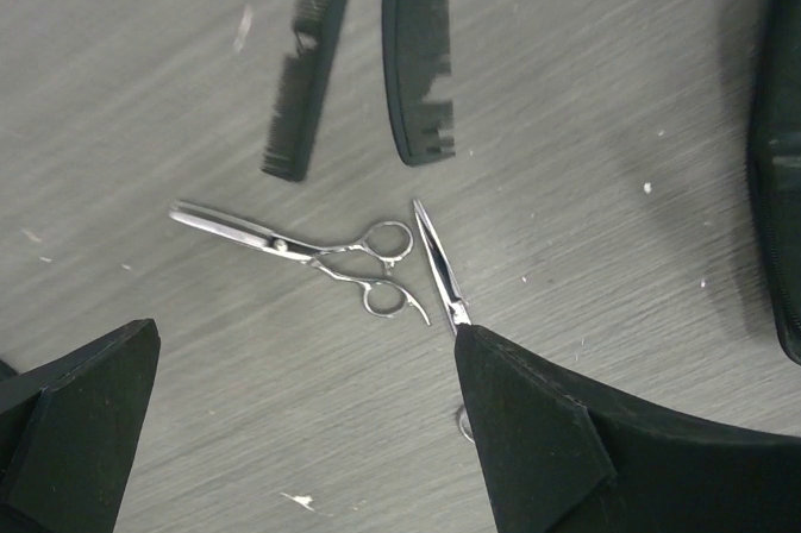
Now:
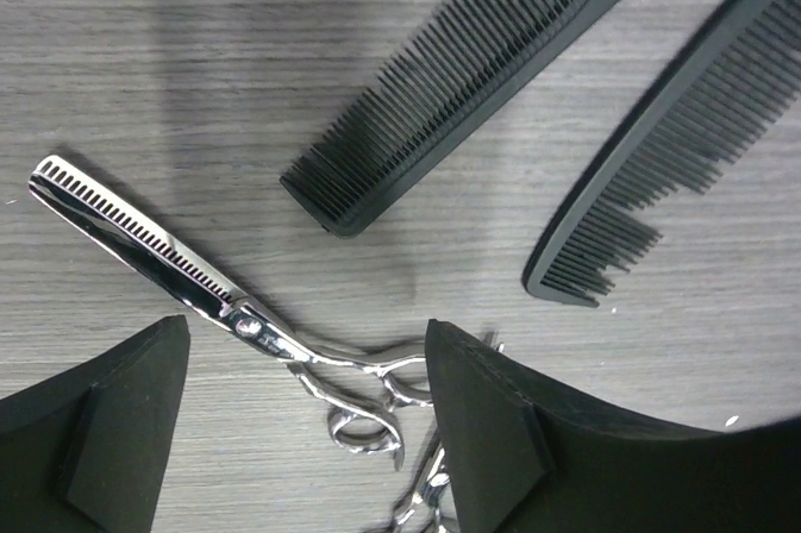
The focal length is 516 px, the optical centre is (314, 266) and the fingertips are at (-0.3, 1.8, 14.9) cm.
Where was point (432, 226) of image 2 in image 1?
[339, 157]
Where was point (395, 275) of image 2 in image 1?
[339, 191]
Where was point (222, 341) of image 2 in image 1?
[280, 269]
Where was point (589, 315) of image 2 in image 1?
[459, 163]
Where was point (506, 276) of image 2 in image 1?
[394, 163]
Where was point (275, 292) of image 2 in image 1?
[291, 227]
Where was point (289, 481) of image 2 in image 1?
[371, 369]
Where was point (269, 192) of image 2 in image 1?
[261, 178]
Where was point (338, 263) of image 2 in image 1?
[309, 198]
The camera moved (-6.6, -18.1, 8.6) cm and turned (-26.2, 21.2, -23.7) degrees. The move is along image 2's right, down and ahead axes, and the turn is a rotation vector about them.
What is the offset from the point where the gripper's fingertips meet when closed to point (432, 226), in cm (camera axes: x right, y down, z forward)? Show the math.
Same point in image 1: (339, 157)
Lens distortion: small
With the camera's turn undone = (339, 157) rotated by (26.2, -21.2, 23.7) degrees = (241, -163)
Disparity in y = -163 - 226 = -389 px
Pixels from centre = -163 - 266 = -429 px
Depth = (focal length · move down - pixels from centre · move ahead) / disparity = (516 · (-18.1) - (-429) · 8.6) / (-389) = (-9339.6 - (-3689.4)) / (-389) = -5650.2 / (-389) = 14.5 cm
Right of the camera = (x - centre x) · depth / focal length = (432 - 314) · 14.5 / 516 = 3.3 cm
Down from the camera = (y - centre y) · depth / focal length = (226 - 266) · 14.5 / 516 = -1.1 cm
From the fingertips = (right, down, depth) - fingertips = (3.3, -1.1, 14.5) - (-0.3, 1.8, 14.9) = (3.6, -2.9, -0.4) cm
Between the fingers? no
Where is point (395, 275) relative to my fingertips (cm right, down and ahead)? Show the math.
Same point in image 1: (339, 191)
Lens distortion: small
With the camera's turn undone = (339, 191) rotated by (26.2, -21.2, 23.7) degrees = (224, -116)
Disparity in y = -116 - 275 = -391 px
Pixels from centre = -116 - 266 = -382 px
Depth = (focal length · move down - pixels from centre · move ahead) / disparity = (516 · (-18.1) - (-382) · 8.6) / (-391) = (-9339.6 - (-3285.2)) / (-391) = -6054.4 / (-391) = 15.5 cm
Right of the camera = (x - centre x) · depth / focal length = (395 - 314) · 15.5 / 516 = 2.4 cm
Down from the camera = (y - centre y) · depth / focal length = (275 - 266) · 15.5 / 516 = 0.3 cm
From the fingertips = (right, down, depth) - fingertips = (2.4, 0.3, 15.5) - (-0.3, 1.8, 14.9) = (2.7, -1.5, 0.6) cm
Between the fingers? no
